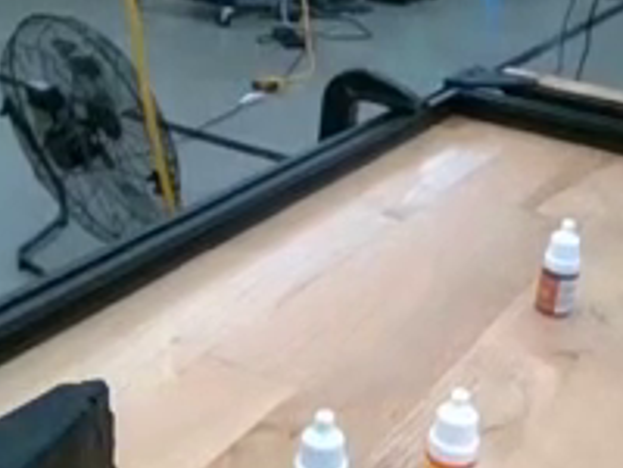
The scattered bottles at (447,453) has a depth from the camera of 36cm.
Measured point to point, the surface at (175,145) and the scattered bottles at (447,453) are 249cm apart.
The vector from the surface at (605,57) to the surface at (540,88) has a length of 241cm.
